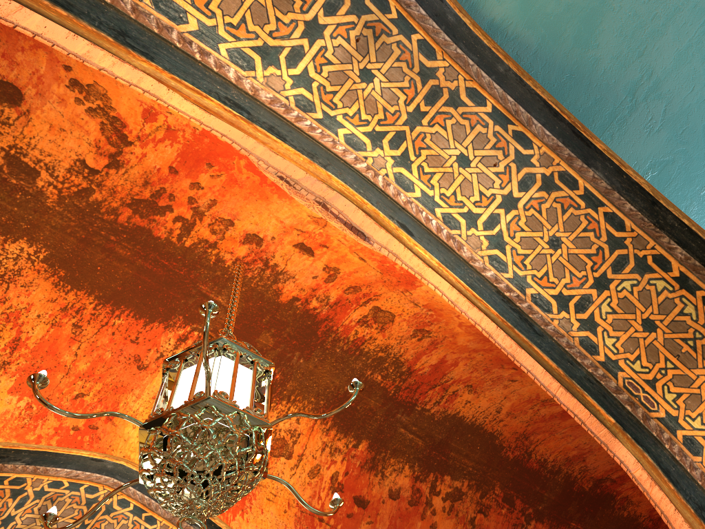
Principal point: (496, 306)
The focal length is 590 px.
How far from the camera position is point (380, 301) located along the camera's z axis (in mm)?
4379

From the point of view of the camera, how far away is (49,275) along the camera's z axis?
357cm

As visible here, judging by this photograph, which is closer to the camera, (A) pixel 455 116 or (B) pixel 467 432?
(A) pixel 455 116

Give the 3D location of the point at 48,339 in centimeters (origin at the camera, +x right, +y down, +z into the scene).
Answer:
(-265, 19, 349)

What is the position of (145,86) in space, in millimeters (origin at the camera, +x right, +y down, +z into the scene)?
(-1439, -899, 2396)

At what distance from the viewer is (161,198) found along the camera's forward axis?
3716 mm

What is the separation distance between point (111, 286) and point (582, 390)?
3.05 metres

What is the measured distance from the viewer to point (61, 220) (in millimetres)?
3577

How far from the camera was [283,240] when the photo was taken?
3973 mm

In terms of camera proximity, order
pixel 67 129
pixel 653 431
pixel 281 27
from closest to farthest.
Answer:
pixel 281 27 < pixel 653 431 < pixel 67 129

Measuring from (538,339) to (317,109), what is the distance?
5.56ft

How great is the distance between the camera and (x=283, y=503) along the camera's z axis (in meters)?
4.11

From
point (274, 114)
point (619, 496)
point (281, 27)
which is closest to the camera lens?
point (281, 27)

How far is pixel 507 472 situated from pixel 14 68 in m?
4.68

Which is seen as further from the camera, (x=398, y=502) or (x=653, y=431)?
(x=398, y=502)

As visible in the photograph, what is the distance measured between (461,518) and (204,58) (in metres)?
4.16

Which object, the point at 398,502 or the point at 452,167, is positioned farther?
the point at 398,502

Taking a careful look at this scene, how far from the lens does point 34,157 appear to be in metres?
3.44

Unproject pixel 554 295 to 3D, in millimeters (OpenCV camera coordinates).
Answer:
(342, -61, 3318)

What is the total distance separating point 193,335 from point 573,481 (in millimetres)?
3905

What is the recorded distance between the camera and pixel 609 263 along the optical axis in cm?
326

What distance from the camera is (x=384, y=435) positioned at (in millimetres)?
4875

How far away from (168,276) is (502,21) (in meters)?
2.68
